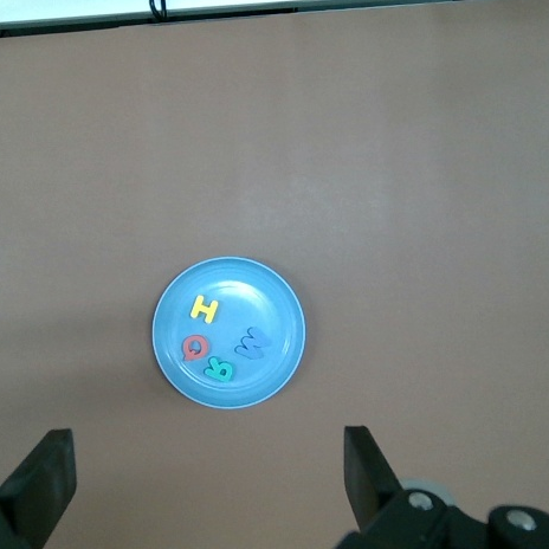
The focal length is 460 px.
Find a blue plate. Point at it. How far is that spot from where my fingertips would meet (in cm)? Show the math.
Where the fingertips would meet: pixel (210, 433), depth ≈ 16.4 cm
Blue plate: pixel (228, 318), depth ≈ 60.9 cm
Ahead = object depth - fingertip depth = 60.9 - 16.4 = 44.5 cm
Right of the fingertips ≈ -0.5 cm
Down from the fingertips ≈ 0.9 cm
Straight-line distance = sqrt(ahead^2 + right^2 + down^2) = sqrt(44.5^2 + (-0.5)^2 + 0.9^2) = 44.5 cm
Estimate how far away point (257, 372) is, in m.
0.607
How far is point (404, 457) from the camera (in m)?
0.620
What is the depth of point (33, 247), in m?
0.608
